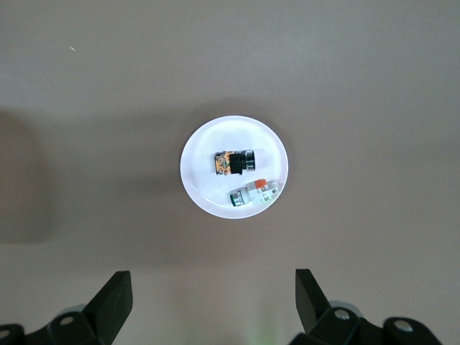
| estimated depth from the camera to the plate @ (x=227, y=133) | 47 cm |
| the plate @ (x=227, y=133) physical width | 19 cm |
